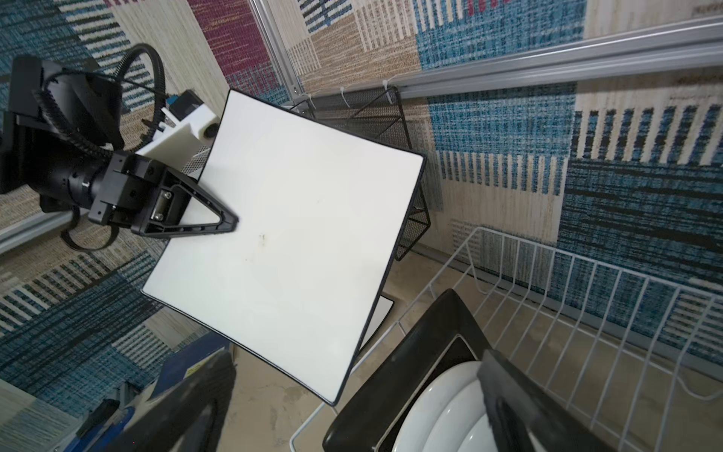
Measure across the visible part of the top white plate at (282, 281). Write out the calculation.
Actual size ≈ 21.2 cm
Opposite edges: (240, 344), (325, 126)
Size in pixels = √((325 − 240)² + (344 − 126)²) = 234 px
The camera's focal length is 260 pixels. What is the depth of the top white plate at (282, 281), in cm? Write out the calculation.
Distance from the camera = focal length × actual size ÷ size in pixels = 260 × 21.2 ÷ 234 = 23.6 cm
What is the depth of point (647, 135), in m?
0.28
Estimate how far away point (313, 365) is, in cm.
22.3
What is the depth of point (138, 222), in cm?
23.9
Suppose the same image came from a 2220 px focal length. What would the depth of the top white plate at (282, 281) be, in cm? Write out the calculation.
Distance from the camera = focal length × actual size ÷ size in pixels = 2220 × 21.2 ÷ 234 = 201.1 cm
